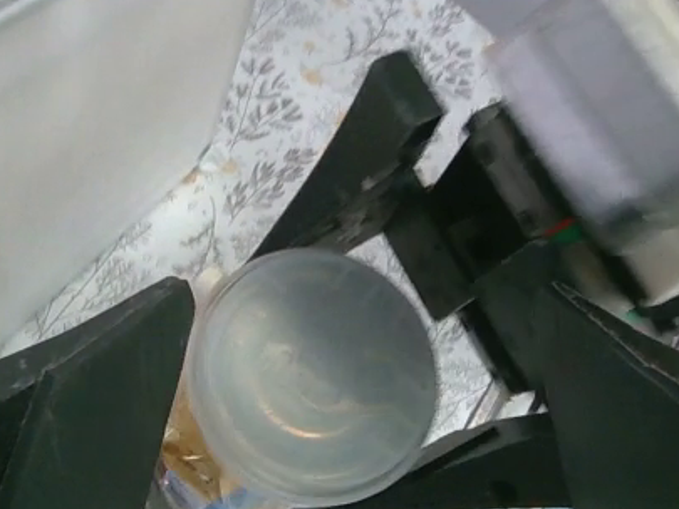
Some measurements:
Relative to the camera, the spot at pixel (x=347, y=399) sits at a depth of 168 millimeters.
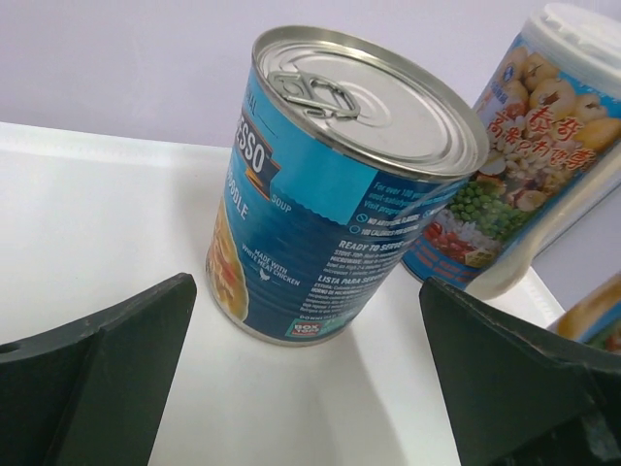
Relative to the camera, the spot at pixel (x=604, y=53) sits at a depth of 134 millimeters.
